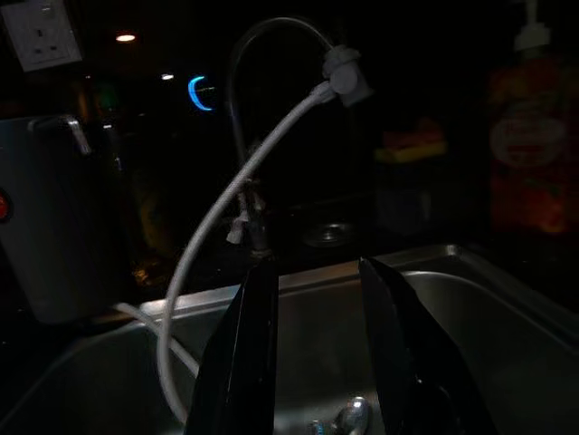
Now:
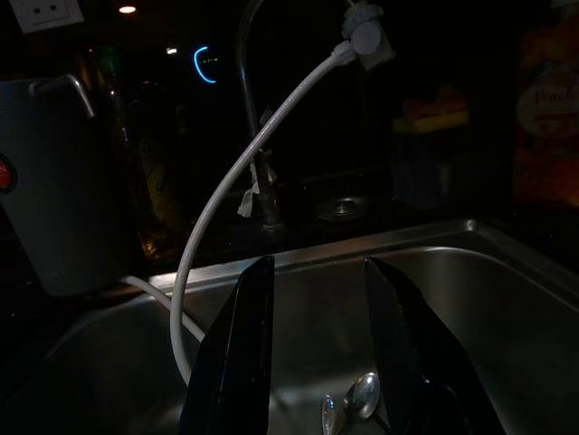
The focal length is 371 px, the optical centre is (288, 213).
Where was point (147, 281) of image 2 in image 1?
[137, 308]
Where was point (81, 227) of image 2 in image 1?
[75, 256]
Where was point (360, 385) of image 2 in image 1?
[348, 410]
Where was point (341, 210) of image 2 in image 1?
[328, 236]
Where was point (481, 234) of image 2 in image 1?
[461, 259]
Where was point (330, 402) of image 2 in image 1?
[318, 427]
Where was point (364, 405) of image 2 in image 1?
[352, 429]
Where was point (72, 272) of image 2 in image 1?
[64, 299]
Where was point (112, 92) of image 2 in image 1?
[108, 126]
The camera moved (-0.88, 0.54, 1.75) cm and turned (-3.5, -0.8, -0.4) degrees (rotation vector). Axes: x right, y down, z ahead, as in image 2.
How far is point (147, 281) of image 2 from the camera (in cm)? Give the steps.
Same point in image 1: (137, 308)
Lens distortion: small
With the camera's turn undone = (137, 308) rotated by (3.5, 0.8, 0.4) degrees = (144, 283)
Shift in x = 144 - 147 = -3 px, too small to triangulate
Depth by eye ≈ 44.9 cm
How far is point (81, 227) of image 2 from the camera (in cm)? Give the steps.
Same point in image 1: (75, 256)
Lens distortion: small
With the camera's turn undone = (75, 256) rotated by (3.5, 0.8, 0.4) degrees = (83, 231)
Shift in y = 231 - 227 = 4 px, too small to triangulate
Depth by eye ≈ 39.7 cm
